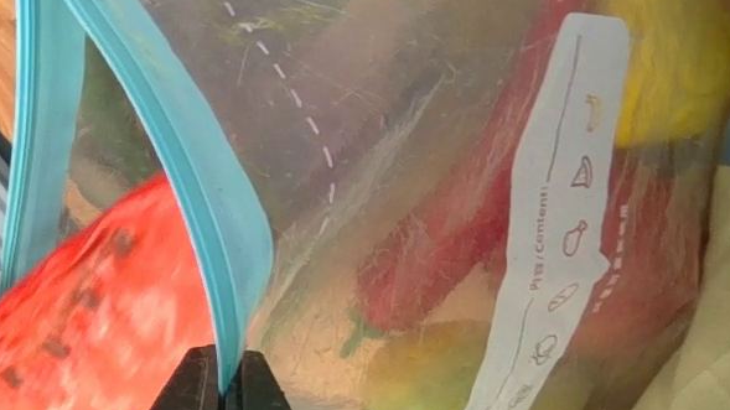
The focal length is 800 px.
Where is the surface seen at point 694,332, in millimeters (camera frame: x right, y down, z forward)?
(97, 39, 256)

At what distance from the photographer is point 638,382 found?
0.890 feet

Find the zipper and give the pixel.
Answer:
(174, 166)

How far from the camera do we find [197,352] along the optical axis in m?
0.136

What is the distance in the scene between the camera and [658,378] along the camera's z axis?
10.60 inches

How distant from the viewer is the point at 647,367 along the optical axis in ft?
0.886

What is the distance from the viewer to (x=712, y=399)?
23.6 cm

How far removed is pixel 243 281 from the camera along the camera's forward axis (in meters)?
0.127

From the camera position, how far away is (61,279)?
15.5 cm

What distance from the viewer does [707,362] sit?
0.244 m

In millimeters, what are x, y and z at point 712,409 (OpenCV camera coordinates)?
(94, 57, 235)

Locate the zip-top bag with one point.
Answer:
[405,55]
